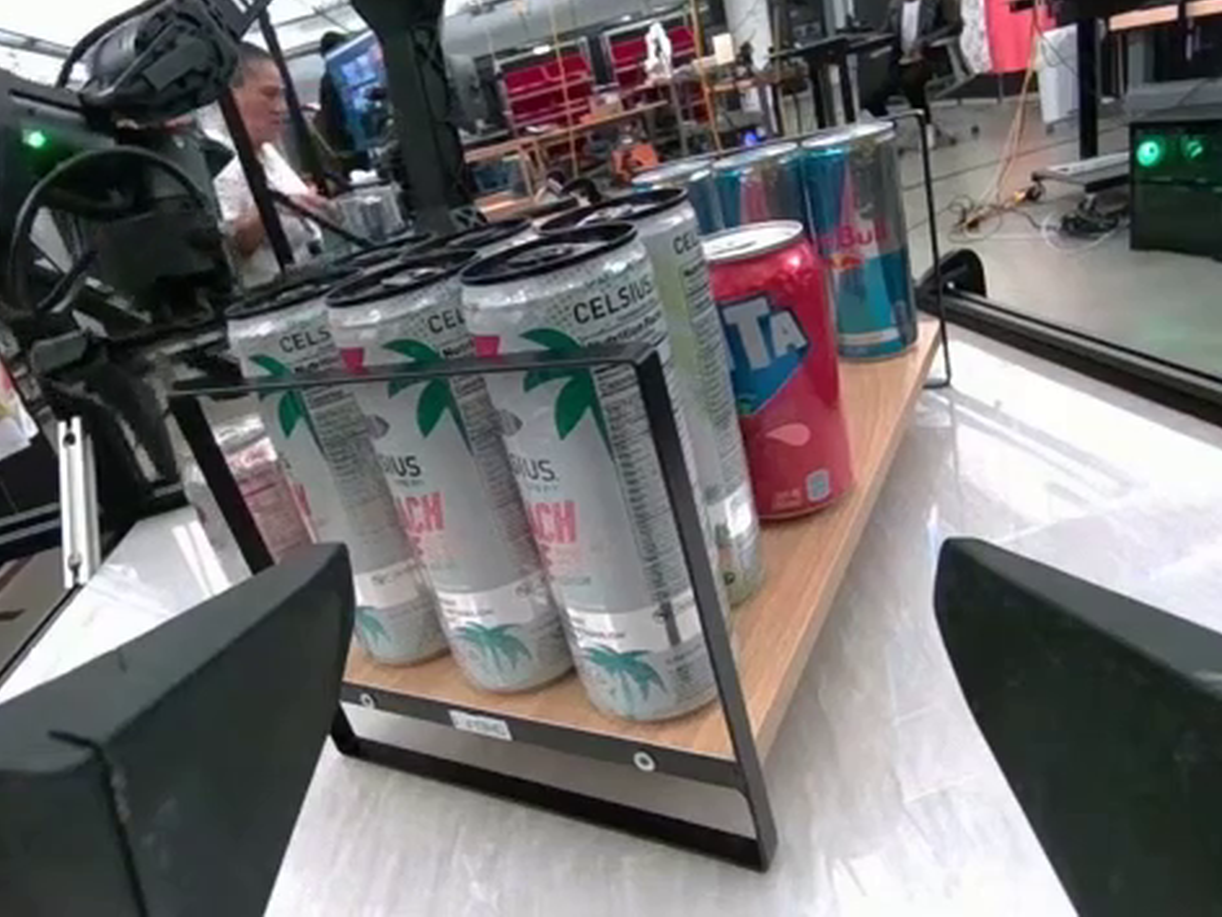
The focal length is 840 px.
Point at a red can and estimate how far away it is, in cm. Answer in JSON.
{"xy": [762, 260], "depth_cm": 33.9}
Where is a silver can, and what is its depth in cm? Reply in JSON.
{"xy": [278, 325], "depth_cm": 29.2}
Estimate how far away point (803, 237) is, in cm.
35.5
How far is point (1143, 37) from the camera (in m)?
3.49
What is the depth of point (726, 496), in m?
0.32
